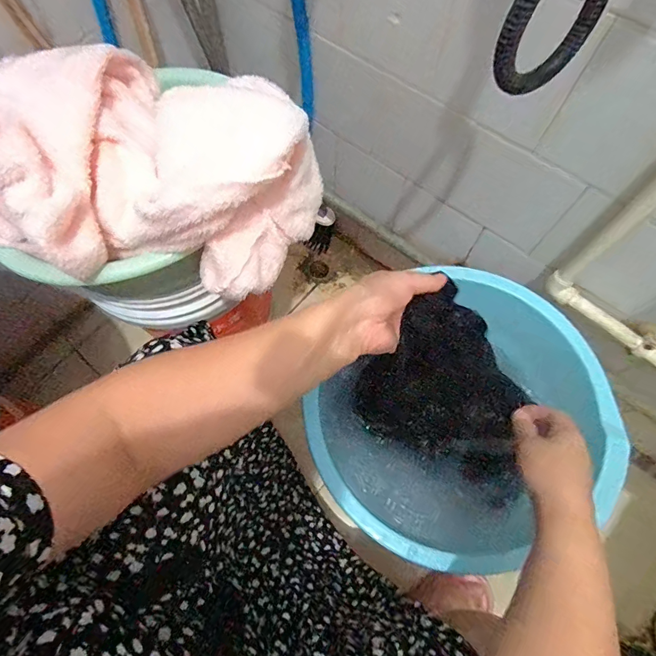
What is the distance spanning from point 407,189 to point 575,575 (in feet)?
1.900

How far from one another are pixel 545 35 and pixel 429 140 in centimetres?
29.6

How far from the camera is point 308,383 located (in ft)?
1.117

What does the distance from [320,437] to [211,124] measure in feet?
1.126

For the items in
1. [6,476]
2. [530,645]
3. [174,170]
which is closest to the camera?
[6,476]

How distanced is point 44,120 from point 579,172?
55.9 cm

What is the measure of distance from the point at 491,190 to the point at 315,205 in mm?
288

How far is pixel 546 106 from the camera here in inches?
17.96

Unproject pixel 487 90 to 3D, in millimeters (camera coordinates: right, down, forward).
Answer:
(180, -271, 482)

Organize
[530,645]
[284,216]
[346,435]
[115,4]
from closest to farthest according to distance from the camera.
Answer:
[530,645]
[284,216]
[346,435]
[115,4]

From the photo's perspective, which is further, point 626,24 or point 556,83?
point 556,83

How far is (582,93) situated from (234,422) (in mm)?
464

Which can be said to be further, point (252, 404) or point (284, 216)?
point (284, 216)

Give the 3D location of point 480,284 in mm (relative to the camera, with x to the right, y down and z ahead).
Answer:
(197, -57, 546)

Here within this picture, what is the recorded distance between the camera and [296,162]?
41.7 cm

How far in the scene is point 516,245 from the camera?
630 mm

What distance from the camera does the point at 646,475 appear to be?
841mm

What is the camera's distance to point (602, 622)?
0.931ft

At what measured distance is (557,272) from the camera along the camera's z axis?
58.3cm

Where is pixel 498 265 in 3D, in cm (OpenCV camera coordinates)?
(27.2, -10.1, 67.5)

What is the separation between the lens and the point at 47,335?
76.5 cm

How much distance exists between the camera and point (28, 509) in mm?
210

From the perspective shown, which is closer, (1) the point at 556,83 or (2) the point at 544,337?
(1) the point at 556,83
